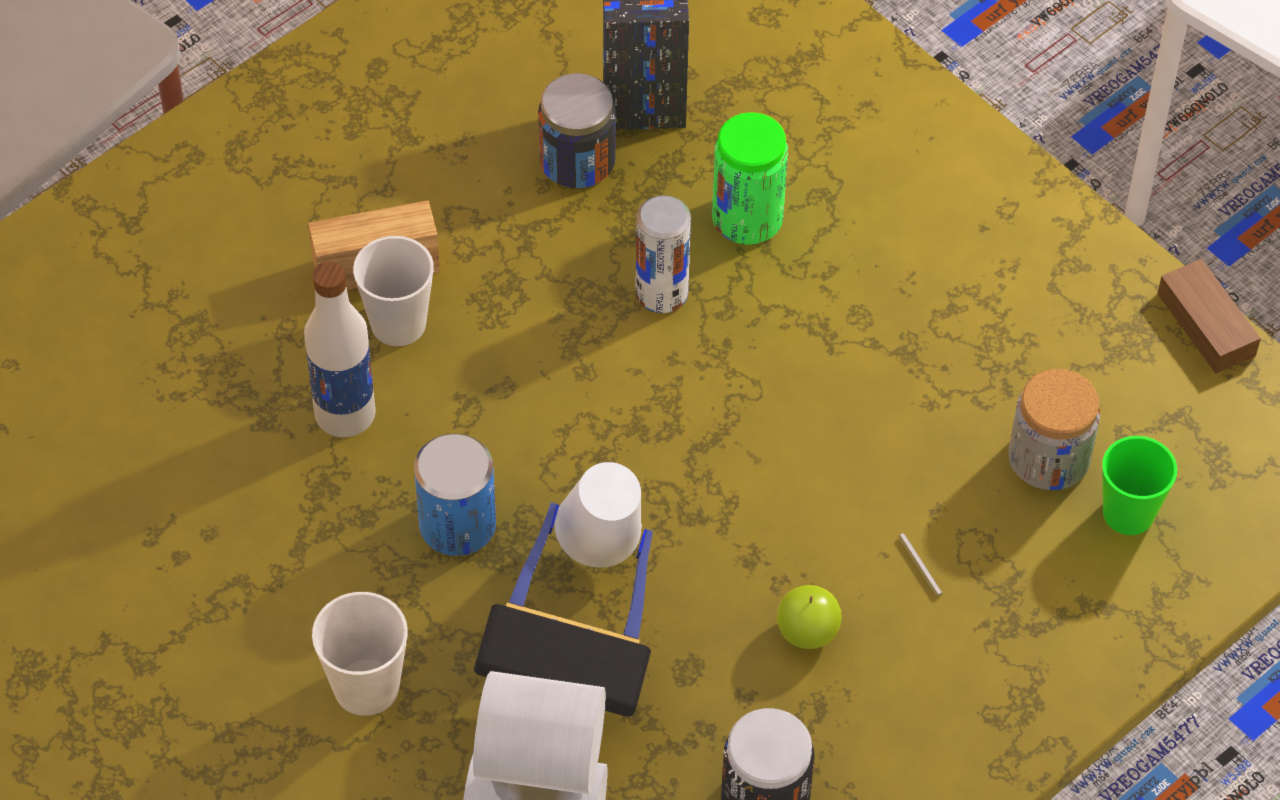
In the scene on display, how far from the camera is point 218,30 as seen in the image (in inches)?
184.69

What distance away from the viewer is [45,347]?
338.9 centimetres

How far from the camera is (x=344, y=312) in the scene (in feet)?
10.47

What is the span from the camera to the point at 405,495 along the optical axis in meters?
3.30

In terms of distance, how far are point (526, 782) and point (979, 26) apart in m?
2.11

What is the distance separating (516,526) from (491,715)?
47.0 centimetres

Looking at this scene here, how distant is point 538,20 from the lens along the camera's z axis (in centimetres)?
362.9

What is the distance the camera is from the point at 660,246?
331.9 centimetres

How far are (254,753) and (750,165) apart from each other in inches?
29.82

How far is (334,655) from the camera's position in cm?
315.6

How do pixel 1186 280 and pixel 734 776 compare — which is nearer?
pixel 734 776

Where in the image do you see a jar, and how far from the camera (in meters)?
[577,130], 3.423 meters

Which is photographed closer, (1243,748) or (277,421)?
(277,421)

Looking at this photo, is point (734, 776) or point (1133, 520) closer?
point (734, 776)

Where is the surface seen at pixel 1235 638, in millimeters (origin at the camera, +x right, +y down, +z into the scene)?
(567, 227, 3235)

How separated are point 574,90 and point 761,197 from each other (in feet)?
0.73

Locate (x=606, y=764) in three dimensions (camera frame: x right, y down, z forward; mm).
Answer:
(-30, 322, 3007)

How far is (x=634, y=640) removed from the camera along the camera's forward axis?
123.13 inches
